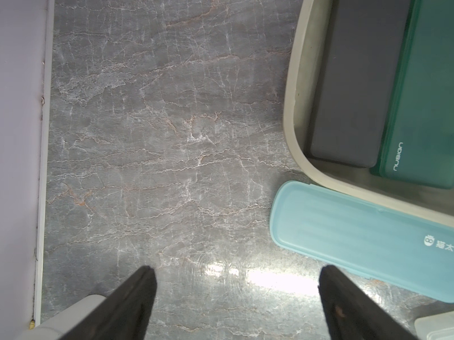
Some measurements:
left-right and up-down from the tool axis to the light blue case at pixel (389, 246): right 0.17 meters; down 0.08 meters
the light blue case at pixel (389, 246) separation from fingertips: 0.21 meters
